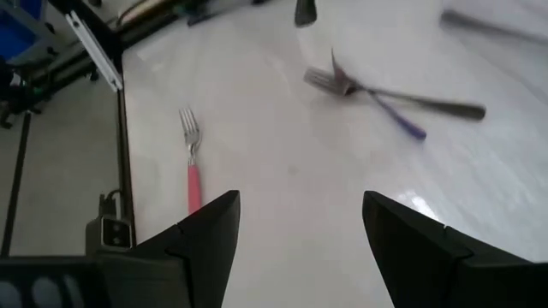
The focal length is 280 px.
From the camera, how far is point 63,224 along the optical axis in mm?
1486

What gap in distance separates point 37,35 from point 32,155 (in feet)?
2.78

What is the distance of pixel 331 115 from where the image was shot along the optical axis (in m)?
0.36

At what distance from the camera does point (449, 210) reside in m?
0.28

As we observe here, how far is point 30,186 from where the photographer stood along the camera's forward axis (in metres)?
1.83

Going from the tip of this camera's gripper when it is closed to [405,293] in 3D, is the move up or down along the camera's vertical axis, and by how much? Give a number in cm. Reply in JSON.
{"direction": "down", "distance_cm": 2.1}

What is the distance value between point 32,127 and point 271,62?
258.8 centimetres

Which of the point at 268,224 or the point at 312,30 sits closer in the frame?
the point at 268,224

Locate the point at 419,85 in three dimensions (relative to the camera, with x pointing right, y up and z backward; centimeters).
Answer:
(17.7, 8.7, -34.4)

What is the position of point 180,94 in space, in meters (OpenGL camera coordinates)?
(-0.169, 0.106, -0.480)

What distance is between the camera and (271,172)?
1.172 ft

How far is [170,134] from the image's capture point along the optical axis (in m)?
0.45

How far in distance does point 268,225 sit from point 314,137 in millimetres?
125

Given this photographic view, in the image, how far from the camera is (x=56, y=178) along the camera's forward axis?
1759 mm

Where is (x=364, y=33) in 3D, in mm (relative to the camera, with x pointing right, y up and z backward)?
(129, 181, -409)

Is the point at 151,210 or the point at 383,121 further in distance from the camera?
the point at 151,210

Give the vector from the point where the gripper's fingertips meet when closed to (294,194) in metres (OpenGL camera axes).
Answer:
(0.010, -0.028, -0.225)

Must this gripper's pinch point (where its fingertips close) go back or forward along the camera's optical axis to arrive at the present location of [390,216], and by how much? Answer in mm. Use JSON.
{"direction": "back", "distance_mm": 23}

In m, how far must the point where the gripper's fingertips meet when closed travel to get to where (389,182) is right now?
0.23

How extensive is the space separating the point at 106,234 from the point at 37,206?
190.5cm

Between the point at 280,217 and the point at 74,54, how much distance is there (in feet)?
2.04

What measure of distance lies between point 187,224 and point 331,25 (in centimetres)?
44.2

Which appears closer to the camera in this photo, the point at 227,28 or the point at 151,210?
the point at 151,210

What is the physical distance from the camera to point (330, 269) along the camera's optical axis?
28.5cm

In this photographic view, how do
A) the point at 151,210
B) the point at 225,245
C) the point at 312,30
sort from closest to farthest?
1. the point at 225,245
2. the point at 151,210
3. the point at 312,30

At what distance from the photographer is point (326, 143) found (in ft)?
1.15

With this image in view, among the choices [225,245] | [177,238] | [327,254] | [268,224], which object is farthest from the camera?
[268,224]
